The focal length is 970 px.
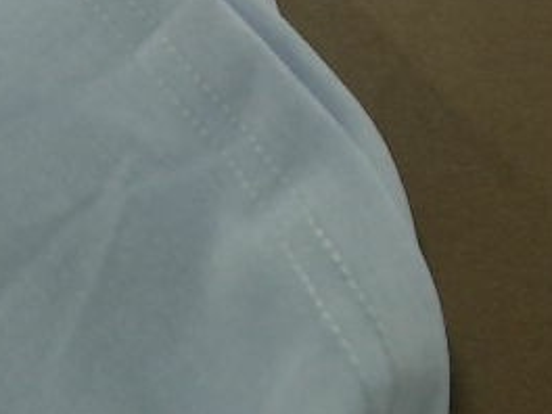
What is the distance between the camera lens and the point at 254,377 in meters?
0.171

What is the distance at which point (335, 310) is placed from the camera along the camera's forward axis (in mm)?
168

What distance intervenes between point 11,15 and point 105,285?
0.192 feet

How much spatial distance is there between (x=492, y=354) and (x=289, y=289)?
3.6 centimetres

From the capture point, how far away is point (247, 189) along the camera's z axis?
0.581ft

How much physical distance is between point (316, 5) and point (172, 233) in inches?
2.03

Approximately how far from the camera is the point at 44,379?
0.177 m

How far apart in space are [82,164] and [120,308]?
0.029 meters

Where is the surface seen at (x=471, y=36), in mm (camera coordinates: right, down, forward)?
(36, -32, 180)

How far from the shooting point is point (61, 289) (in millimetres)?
179

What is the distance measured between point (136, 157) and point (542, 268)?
75 mm

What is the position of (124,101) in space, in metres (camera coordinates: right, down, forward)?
(-0.029, -0.020, 0.184)

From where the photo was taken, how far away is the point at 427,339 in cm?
16.6

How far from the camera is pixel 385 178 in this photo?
6.84 inches

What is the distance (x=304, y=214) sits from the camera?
0.569ft

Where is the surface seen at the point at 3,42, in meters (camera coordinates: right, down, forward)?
(-0.055, -0.033, 0.189)

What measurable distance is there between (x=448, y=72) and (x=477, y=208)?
26 mm

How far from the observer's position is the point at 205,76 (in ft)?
0.598
